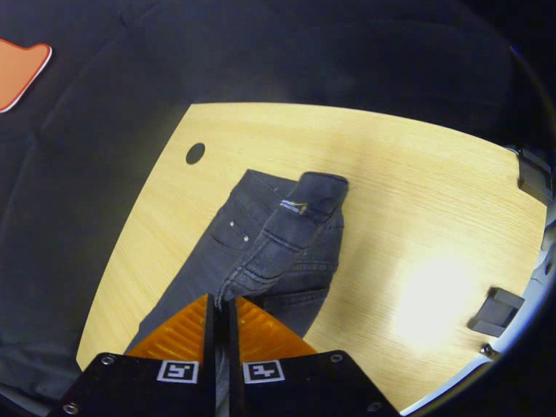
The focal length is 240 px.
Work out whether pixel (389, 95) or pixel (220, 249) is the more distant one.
pixel (389, 95)
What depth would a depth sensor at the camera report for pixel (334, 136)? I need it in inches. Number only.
12.5
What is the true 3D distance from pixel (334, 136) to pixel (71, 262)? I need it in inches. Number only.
23.6
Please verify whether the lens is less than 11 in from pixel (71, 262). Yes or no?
no
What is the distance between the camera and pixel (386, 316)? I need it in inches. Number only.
8.3
